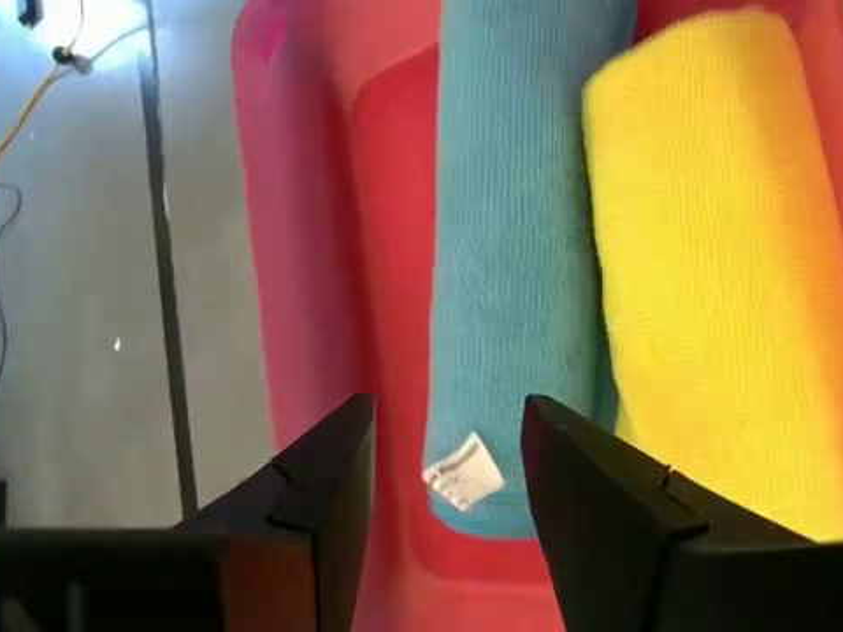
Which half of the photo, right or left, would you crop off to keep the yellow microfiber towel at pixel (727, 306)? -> left
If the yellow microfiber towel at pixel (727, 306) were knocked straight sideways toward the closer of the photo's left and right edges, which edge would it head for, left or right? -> right
